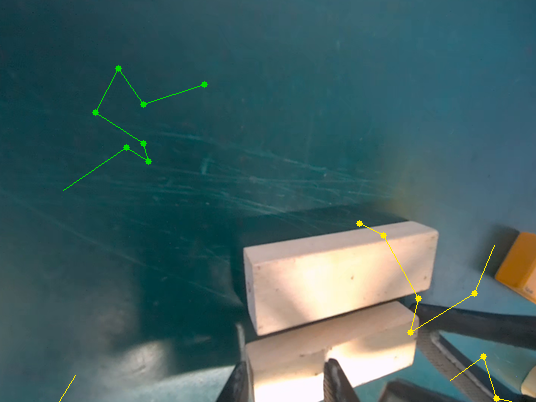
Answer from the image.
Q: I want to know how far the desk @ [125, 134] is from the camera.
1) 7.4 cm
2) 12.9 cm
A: 1
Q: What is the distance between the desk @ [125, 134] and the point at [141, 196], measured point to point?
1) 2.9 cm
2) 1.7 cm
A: 2
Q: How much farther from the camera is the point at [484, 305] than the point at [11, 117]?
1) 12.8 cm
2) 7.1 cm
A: 2
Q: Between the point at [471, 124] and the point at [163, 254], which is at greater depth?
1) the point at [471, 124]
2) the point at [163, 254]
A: 1
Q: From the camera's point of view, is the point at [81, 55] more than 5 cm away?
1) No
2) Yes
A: 2
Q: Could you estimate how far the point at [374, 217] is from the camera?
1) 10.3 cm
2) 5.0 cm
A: 1
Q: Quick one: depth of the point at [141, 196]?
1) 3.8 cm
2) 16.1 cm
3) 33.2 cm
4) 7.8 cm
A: 4
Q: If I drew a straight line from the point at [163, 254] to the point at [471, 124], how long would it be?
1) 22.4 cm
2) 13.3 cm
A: 2
